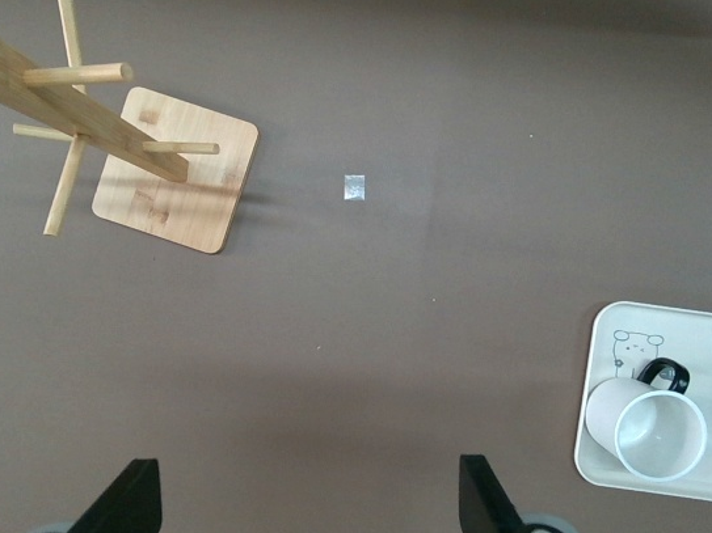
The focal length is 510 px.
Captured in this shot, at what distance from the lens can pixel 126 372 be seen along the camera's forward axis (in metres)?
0.600

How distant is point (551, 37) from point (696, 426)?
46.2cm

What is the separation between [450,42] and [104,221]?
0.465 m

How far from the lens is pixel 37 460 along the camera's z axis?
598 mm

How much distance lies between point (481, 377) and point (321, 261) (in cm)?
23.6

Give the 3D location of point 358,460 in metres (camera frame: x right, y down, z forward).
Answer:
(0.003, 0.233, 0.603)

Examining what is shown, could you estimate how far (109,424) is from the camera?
599mm

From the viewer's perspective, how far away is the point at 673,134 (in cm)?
61.1

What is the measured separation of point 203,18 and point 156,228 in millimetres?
257

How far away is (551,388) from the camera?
607mm

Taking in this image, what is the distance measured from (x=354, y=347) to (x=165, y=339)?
0.742 ft

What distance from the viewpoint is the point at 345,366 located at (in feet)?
1.980

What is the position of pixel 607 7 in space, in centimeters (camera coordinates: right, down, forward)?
(29.9, -30.8, 61.1)

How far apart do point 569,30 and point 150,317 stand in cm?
60.6

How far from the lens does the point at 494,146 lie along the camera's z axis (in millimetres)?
608

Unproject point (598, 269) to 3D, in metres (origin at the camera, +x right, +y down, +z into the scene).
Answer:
(0.289, 0.003, 0.609)

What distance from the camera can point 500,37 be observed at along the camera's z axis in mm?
609

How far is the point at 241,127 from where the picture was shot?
0.595 metres
